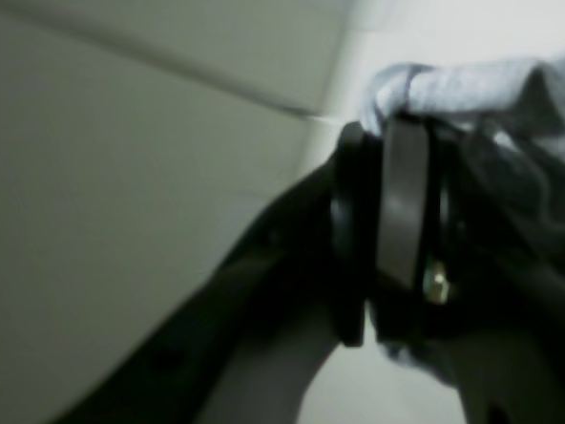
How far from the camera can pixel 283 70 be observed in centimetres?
56.7

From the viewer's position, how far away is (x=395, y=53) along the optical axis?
1.768ft

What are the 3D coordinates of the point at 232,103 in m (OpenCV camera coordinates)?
(-0.048, -0.112, 0.554)

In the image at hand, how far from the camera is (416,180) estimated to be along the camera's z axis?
94mm

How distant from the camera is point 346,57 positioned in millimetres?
591

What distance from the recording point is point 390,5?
551 millimetres

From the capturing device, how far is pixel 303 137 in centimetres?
61.2

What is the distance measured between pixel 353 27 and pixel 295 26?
7.5cm

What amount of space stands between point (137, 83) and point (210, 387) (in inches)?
18.66

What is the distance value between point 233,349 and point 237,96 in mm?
506

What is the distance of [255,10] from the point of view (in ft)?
1.725

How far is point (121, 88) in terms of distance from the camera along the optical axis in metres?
0.497

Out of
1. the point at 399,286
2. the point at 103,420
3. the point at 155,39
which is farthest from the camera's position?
the point at 155,39

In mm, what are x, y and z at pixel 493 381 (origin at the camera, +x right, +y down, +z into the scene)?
(32, 26, 75)

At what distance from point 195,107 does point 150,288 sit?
7.62 inches

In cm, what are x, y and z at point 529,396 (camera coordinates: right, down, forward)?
(3.2, 2.4, 6.3)

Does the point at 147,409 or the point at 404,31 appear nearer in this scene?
the point at 147,409

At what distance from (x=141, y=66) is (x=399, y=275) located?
45.1 cm

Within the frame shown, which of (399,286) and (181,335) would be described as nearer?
(181,335)

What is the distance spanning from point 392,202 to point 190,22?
455mm

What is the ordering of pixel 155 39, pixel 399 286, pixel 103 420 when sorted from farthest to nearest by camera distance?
pixel 155 39 → pixel 399 286 → pixel 103 420

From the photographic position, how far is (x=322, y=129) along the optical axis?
61.1cm
